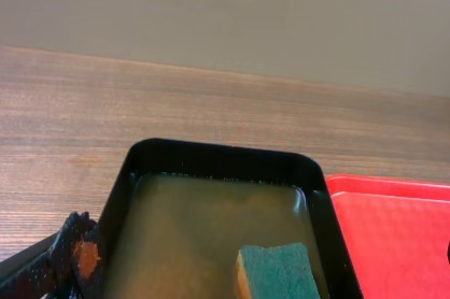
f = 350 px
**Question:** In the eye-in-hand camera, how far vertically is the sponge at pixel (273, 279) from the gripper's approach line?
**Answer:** 13.9 cm down.

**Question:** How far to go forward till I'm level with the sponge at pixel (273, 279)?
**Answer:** 9.8 cm.

